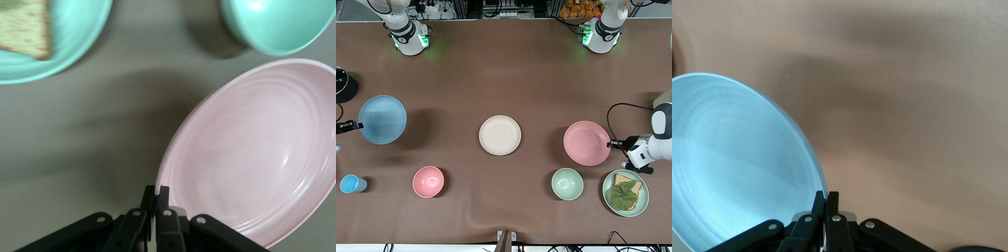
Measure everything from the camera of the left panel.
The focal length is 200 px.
What's the additional depth of the spot at pixel <117, 26> compared with the pink plate at <252, 152>? Roughly is fine.
Answer:
3 cm.
Tell me how far it is between the pink plate at <252, 152> and the spot at pixel <186, 187>. Roughly is fine.
Answer:
6 cm.
Estimate the true distance between the spot at pixel <85, 145> and the spot at pixel <52, 118>. Roughly is fine.
Answer:
5 cm.
Compared with the spot at pixel <186, 187>, is the spot at pixel <246, 201> closer to the camera?
Answer:
No.
